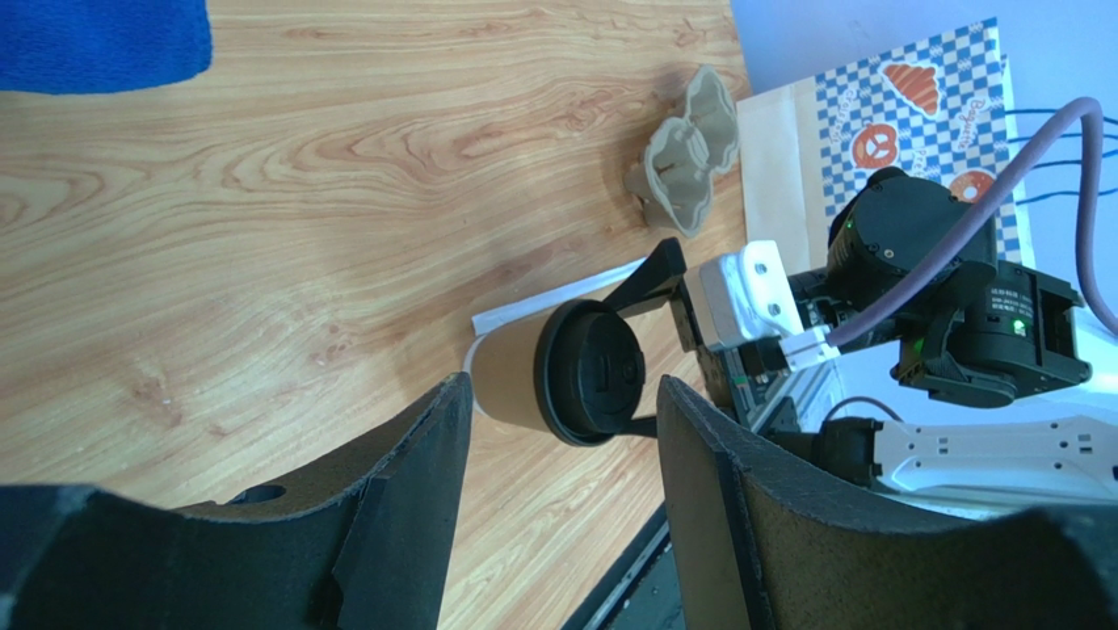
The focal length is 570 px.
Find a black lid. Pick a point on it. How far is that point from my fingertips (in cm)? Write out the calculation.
Where the fingertips would meet: at (563, 390), depth ≈ 14.9 cm
Black lid: at (588, 351), depth ≈ 32.2 cm
Forward = object depth - fingertip depth = 32.2 - 14.9 = 17.3 cm
Right of the fingertips ≈ 1.3 cm
Down from the fingertips ≈ -0.1 cm
Total distance = sqrt(forward^2 + right^2 + down^2) = sqrt(17.3^2 + 1.3^2 + (-0.1)^2) = 17.3 cm
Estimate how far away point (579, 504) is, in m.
0.461
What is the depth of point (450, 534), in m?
0.122
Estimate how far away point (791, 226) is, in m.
0.693
